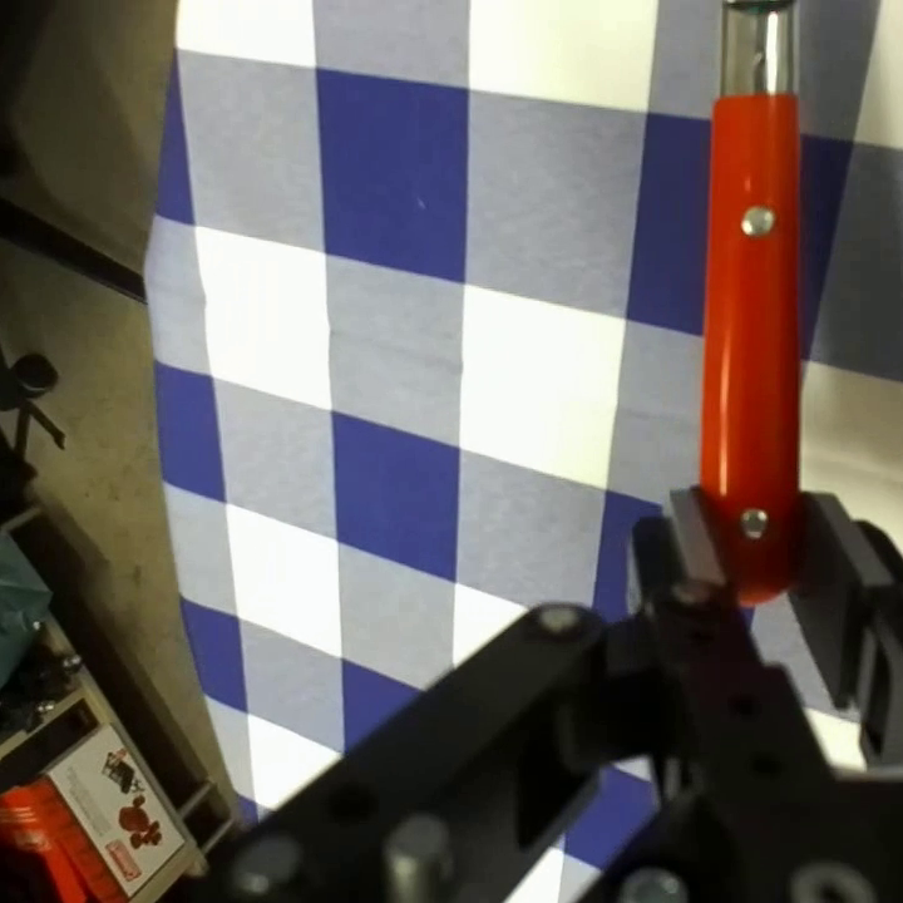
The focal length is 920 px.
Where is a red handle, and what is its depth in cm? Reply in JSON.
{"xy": [749, 353], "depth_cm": 15.6}
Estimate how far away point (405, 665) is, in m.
0.28
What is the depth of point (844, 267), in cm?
17.9
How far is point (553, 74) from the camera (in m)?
0.19
